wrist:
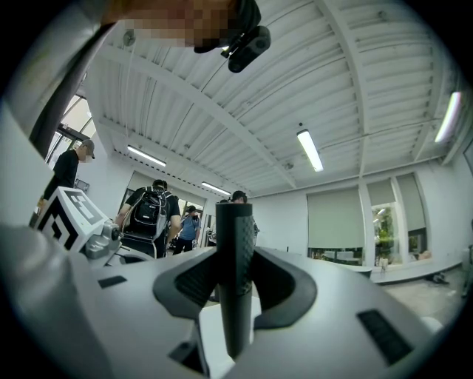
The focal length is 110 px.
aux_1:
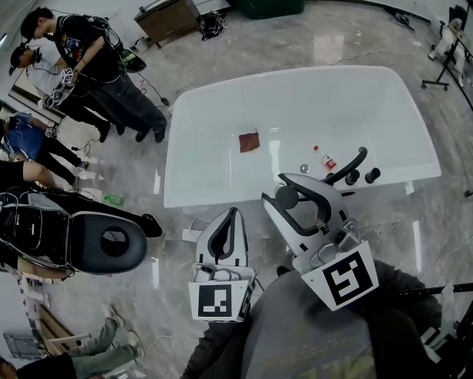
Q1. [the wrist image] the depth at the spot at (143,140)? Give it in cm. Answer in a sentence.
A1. The camera sees the spot at (143,140) at a depth of 225 centimeters.

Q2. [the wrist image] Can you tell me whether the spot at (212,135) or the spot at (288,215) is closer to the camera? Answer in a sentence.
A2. Between the spot at (212,135) and the spot at (288,215), the lens is nearest to the spot at (212,135).

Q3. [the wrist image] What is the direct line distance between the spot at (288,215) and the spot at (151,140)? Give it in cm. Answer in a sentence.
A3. From the spot at (288,215) to the spot at (151,140) it is 467 centimeters.

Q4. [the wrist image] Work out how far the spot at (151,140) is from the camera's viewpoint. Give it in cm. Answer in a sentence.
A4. The scene depth at the spot at (151,140) is 238 centimeters.

